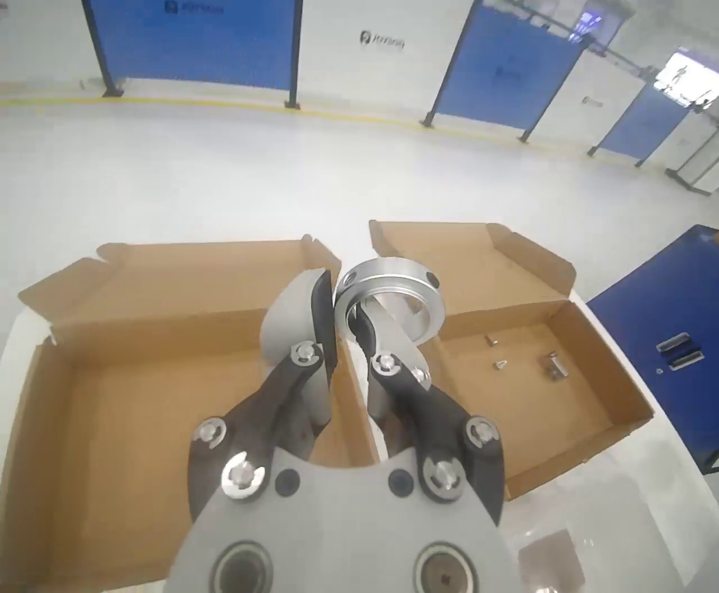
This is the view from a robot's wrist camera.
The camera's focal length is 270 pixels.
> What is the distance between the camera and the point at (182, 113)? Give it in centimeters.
210.7 cm
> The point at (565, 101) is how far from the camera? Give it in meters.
2.975 m
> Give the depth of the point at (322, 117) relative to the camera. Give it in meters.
2.606 m
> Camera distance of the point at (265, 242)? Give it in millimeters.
547 mm
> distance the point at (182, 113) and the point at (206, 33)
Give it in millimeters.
650 mm
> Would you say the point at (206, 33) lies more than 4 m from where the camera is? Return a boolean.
false
